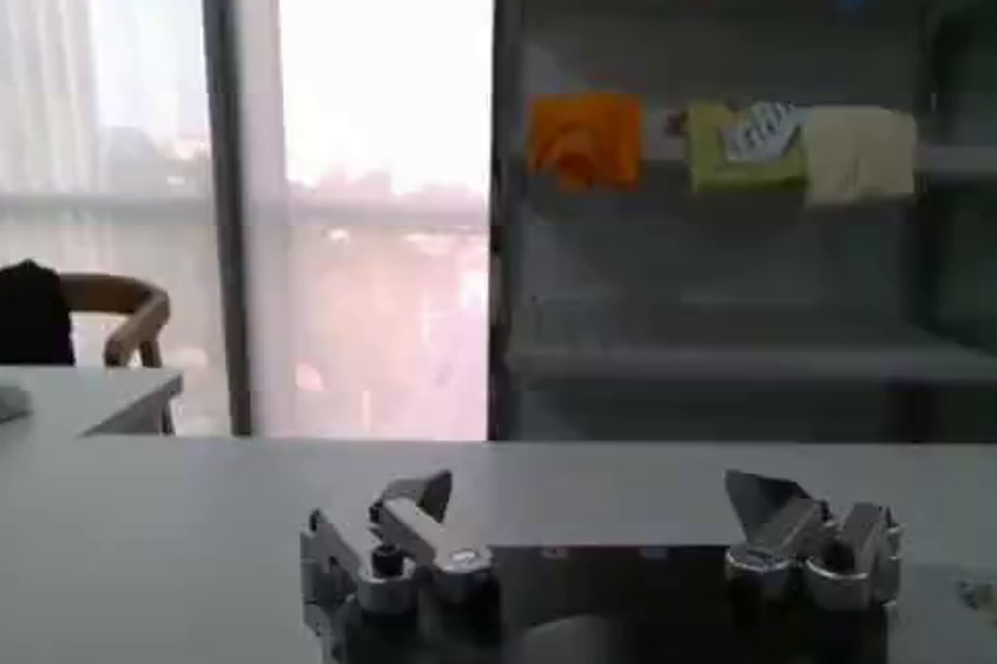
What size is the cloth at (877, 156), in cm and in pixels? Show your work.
True size ≈ 18.6 cm
Opposite edges: (807, 156), (915, 156)
Size in pixels = 915 - 807 = 108 px
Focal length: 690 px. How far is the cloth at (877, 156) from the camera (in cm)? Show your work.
Distance = focal length * true size / size in pixels = 690 * 18.6 / 108 = 118.8 cm
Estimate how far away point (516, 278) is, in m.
1.523
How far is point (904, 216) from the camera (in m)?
1.523
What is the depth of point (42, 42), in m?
1.664
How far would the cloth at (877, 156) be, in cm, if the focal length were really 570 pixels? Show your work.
Distance = focal length * true size / size in pixels = 570 * 18.6 / 108 = 98.2 cm
